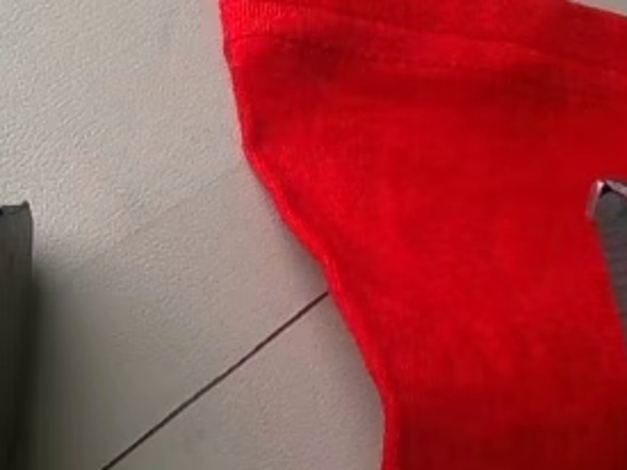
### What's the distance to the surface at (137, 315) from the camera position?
10.4 centimeters

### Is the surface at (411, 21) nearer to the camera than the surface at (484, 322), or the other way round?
The surface at (484, 322)

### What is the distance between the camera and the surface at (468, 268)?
11.4 centimeters

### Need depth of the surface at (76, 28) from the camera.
11.7 centimeters

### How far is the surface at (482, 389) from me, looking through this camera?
10.5 centimeters

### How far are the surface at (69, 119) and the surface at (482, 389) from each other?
5.9 centimeters

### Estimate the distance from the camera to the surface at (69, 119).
11.1 centimeters

